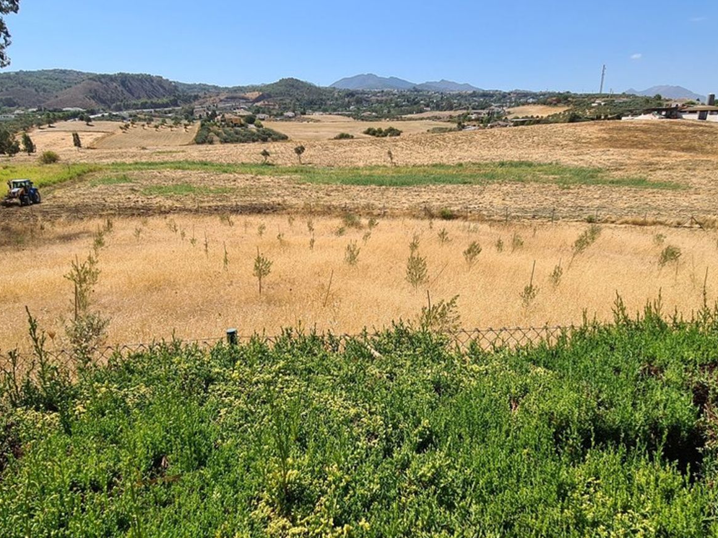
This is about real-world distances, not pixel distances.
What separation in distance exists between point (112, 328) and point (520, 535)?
861 cm

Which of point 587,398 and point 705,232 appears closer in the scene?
point 587,398

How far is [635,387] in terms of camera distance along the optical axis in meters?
4.88

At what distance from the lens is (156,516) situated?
11.3 ft

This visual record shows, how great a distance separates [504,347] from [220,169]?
170 feet

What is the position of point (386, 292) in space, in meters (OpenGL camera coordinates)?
(0.66, -0.58, -11.42)

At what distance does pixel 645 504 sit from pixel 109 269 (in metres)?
13.8

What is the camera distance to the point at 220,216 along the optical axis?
24.7 m

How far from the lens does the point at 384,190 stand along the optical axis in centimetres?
3839

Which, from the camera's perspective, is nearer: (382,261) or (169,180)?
(382,261)

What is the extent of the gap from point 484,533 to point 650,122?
9318cm

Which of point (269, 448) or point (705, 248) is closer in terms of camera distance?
point (269, 448)

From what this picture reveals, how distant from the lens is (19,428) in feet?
15.4

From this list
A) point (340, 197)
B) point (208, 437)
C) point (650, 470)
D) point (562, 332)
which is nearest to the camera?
point (650, 470)

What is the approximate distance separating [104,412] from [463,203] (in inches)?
1138

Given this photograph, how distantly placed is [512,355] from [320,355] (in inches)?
99.5

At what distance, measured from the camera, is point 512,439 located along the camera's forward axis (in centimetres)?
427

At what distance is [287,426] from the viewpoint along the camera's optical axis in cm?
458

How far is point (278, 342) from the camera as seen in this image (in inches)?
261

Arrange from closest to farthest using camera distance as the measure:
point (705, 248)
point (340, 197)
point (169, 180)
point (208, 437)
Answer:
1. point (208, 437)
2. point (705, 248)
3. point (340, 197)
4. point (169, 180)

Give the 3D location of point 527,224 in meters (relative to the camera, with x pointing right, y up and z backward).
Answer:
(7.72, 2.01, -21.97)

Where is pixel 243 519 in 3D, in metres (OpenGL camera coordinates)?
(-0.84, -1.82, -3.42)

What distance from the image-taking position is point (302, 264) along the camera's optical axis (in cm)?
1391
